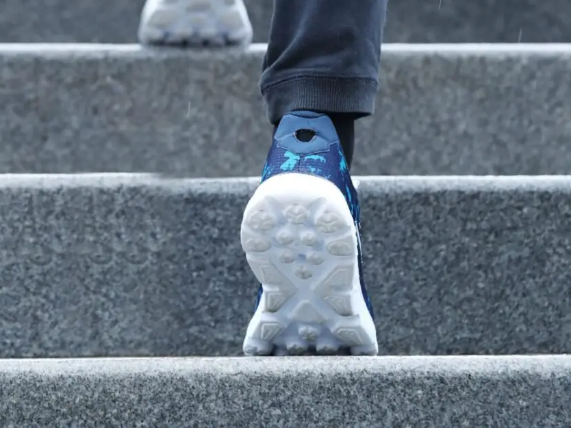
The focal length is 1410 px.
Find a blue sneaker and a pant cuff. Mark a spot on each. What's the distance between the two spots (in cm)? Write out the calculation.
Blue sneaker: at (306, 248), depth ≈ 114.2 cm
Pant cuff: at (319, 96), depth ≈ 118.2 cm
Difference in the image plane ≈ 12.6 cm
Depth difference = 118.2 − 114.2 = 4.0 cm
Total distance = √(difference in the image plane² + depth difference²) = √(12.6² + 4.0²) = 13.2 cm
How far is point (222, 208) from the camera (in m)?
1.408
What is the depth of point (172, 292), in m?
1.394
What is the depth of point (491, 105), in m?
1.603
